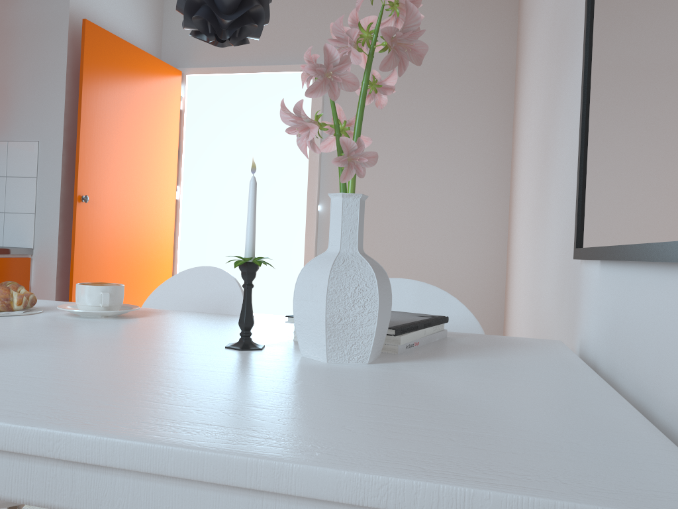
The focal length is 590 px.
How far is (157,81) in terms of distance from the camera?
3.53m

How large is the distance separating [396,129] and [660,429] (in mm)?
2984

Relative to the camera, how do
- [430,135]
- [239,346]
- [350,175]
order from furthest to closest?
[430,135] → [239,346] → [350,175]

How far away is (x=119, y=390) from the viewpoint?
617mm

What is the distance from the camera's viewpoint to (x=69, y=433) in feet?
1.56

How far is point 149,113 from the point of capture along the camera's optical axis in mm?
3472

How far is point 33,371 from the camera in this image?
683 mm

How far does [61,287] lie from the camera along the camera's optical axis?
3023mm

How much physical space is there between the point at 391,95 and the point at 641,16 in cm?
281

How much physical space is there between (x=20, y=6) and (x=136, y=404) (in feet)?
10.4

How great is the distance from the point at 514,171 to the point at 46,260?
2444 mm

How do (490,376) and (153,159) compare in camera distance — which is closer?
(490,376)

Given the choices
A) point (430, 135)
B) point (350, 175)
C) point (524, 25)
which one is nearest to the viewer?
point (350, 175)

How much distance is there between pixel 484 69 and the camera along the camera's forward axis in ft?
11.1

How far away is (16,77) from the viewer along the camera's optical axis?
3.05 m

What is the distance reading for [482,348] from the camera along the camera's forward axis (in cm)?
101

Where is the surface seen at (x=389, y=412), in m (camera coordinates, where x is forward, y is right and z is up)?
(0.58, 0.07, -0.16)

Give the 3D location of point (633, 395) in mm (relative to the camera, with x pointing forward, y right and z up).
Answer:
(753, 401, -189)

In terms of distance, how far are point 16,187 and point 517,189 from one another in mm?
2525

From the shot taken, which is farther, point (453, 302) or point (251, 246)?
point (453, 302)

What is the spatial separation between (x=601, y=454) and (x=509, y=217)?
9.56 ft

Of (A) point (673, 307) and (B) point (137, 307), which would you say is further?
(B) point (137, 307)

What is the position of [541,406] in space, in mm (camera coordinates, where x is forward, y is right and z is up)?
(631, 236, -170)
